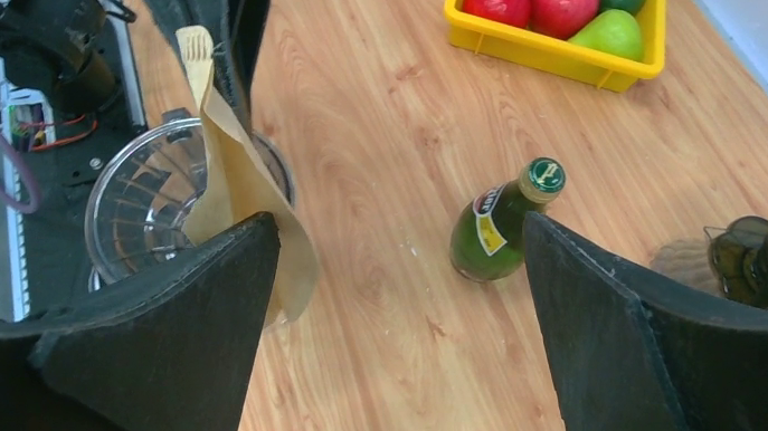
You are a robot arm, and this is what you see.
lateral correction for the green bottle at (486, 233): Right by 68 mm.
left or right the brown paper coffee filter at (243, 191): Left.
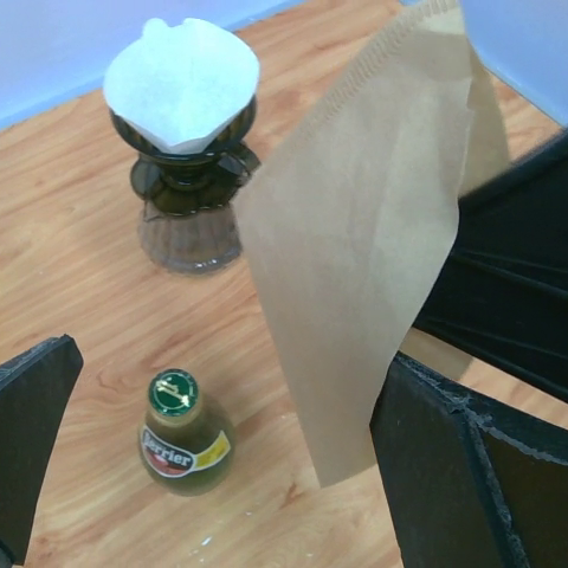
lateral correction for the green bottle at (186, 431): Left by 16 mm.
left or right the brown paper coffee filter at (395, 144): Right.
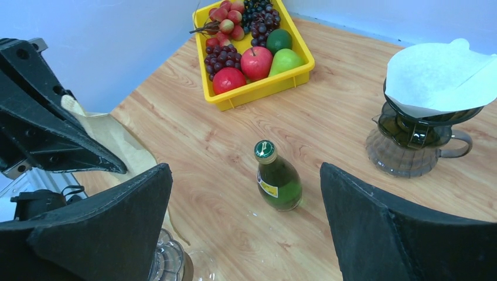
lateral correction for the green bottle at (278, 178): Right by 50 mm.
left or right the brown paper coffee filter at (104, 129): Left.
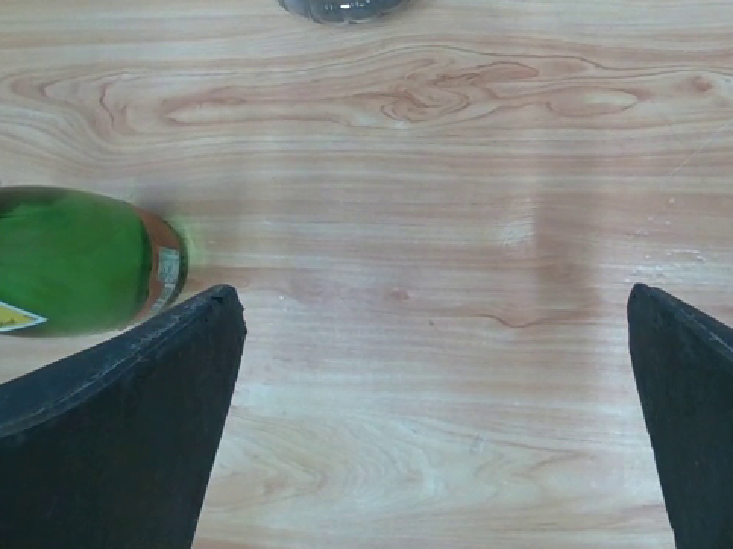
lateral correction for the green bottle at (32, 260): Left by 150 mm.
